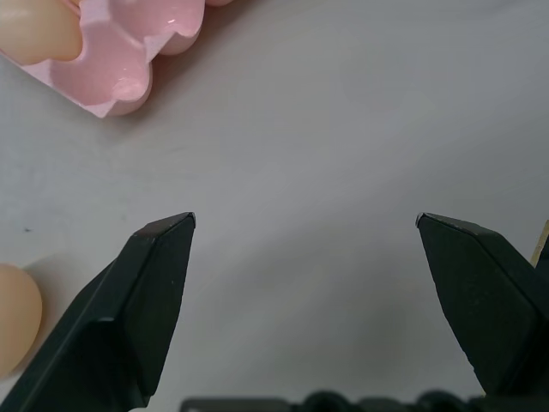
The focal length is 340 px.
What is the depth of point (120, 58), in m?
0.168
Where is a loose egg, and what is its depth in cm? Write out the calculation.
Pixel: (17, 313)
Edge pixels: (21, 269), (21, 361)
Apparent span = 361 − 269 = 92 px
Physical span ≈ 3.8 cm
Distance = focal length × physical span / apparent span = 340 × 3.8 / 92 = 14.0 cm
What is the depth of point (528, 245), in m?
0.142
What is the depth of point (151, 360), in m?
0.068
